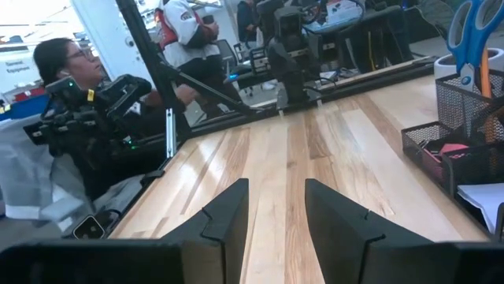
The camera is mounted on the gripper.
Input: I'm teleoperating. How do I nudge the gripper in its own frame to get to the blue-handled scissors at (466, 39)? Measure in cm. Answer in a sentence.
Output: In the gripper's frame, the offset from the fingertips to the blue-handled scissors at (466, 39) is 26.3cm right, 6.5cm up and 25.5cm forward.
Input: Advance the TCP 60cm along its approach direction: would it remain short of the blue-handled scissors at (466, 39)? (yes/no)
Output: No.
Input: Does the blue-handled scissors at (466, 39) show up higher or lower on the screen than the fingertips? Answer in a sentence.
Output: In the frame, the blue-handled scissors at (466, 39) appears higher than the fingertips.
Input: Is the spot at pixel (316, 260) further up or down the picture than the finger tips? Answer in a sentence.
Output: In the picture, the spot at pixel (316, 260) appears further down.
